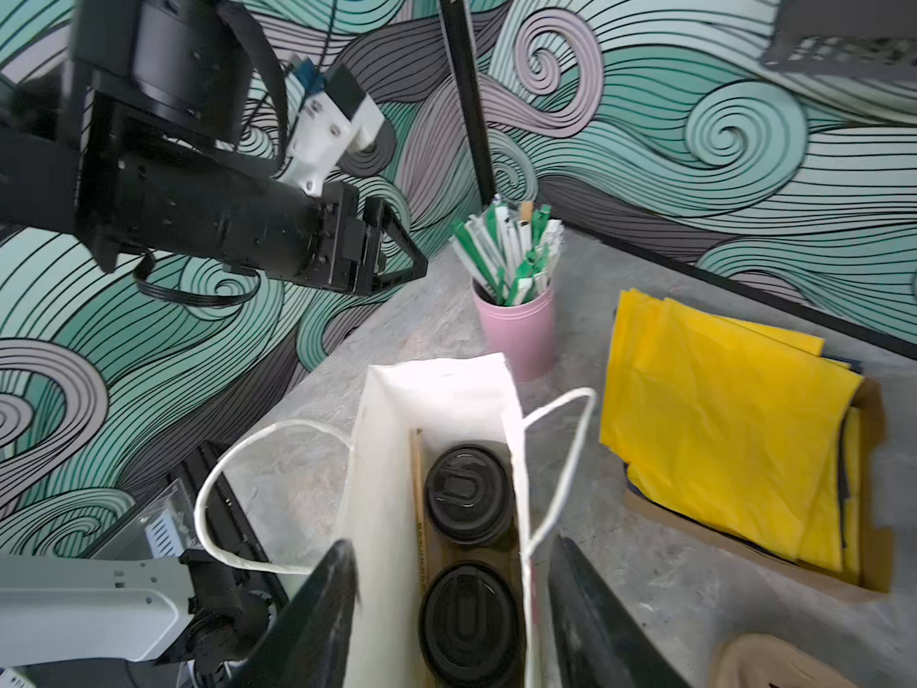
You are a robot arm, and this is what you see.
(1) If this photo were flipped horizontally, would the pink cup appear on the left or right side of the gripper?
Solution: Left.
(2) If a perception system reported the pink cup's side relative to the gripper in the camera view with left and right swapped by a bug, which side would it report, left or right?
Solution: Left.
